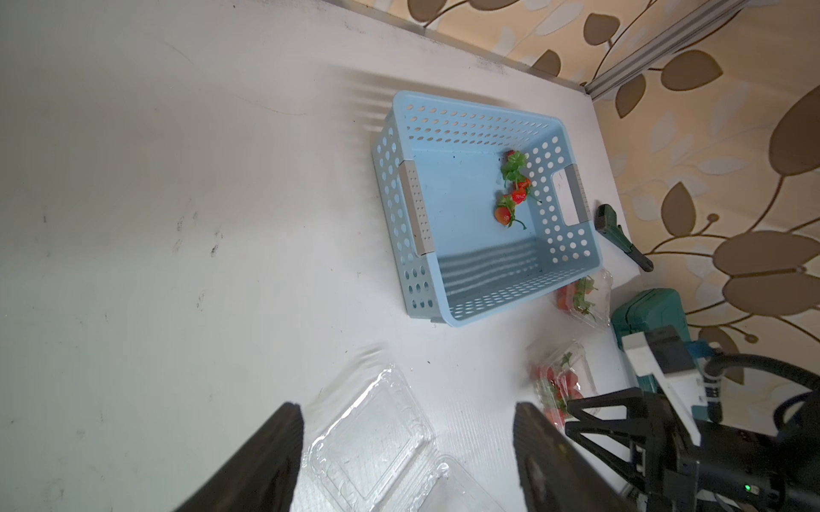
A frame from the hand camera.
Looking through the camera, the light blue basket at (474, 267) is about 0.381 m away.
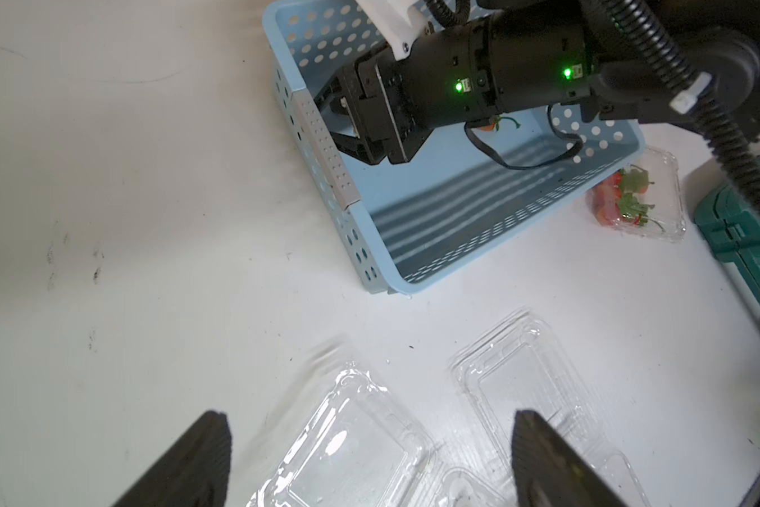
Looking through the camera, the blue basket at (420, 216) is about 0.344 m away.
